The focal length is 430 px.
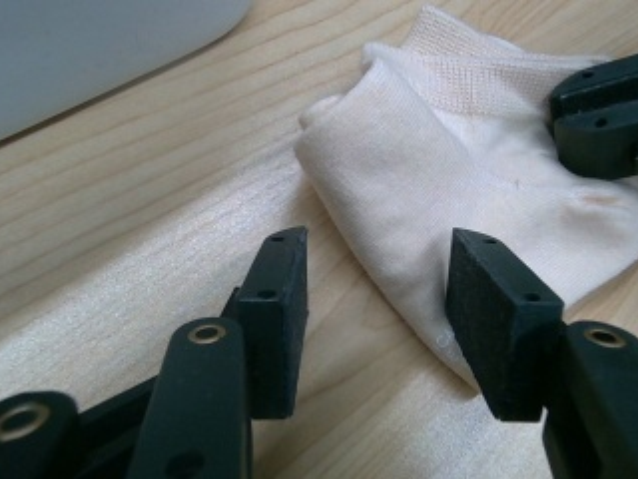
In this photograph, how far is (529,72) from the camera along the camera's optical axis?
0.413ft

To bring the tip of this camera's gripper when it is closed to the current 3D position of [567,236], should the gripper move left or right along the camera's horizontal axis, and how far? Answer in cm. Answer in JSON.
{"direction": "right", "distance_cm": 5.1}

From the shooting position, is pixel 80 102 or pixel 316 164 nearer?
pixel 316 164

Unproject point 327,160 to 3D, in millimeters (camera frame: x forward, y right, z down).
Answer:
(95, 2, -17)

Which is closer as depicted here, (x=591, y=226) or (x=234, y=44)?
(x=591, y=226)

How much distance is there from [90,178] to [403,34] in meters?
0.12

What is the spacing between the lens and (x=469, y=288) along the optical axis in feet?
0.27

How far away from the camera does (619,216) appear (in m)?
0.11

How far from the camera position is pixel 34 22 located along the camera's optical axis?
0.305ft

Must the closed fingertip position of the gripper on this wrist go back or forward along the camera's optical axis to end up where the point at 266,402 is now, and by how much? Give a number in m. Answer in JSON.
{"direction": "back", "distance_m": 0.042}

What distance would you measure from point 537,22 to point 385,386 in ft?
0.58

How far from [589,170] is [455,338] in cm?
6.2

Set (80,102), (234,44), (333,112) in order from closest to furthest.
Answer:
1. (333,112)
2. (80,102)
3. (234,44)

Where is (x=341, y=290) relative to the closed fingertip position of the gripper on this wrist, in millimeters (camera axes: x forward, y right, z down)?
(5, -8, 6)

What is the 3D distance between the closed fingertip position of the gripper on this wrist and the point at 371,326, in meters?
0.02

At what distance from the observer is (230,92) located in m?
0.14

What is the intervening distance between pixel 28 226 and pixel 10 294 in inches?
0.68

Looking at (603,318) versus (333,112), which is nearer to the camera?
(333,112)

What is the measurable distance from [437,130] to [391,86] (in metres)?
0.02

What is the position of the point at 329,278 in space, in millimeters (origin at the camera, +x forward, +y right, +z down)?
(118, 3, 11)

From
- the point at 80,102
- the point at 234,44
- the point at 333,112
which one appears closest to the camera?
the point at 333,112

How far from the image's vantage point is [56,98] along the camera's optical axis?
114 mm

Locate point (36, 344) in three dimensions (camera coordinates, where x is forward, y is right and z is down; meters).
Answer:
(0.098, -0.062, 0.023)

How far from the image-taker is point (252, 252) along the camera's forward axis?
0.12 m

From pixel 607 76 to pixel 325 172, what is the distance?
0.292 feet

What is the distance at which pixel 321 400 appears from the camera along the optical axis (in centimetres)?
10.5

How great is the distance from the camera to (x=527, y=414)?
0.222 feet
